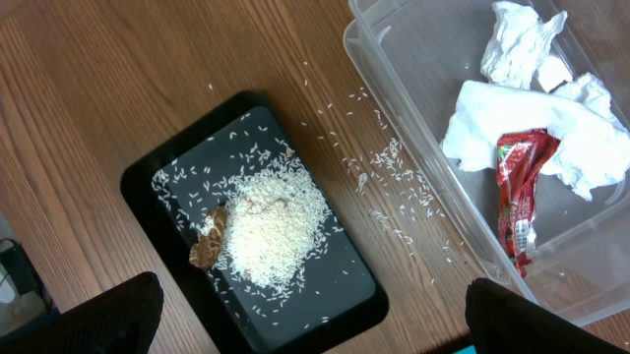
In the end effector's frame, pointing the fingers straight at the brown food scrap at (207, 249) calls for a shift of 119mm left and 150mm down.
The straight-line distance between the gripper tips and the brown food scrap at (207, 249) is 282mm.
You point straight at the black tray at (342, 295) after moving 29mm right and 205mm down.
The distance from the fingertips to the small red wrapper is 287mm.
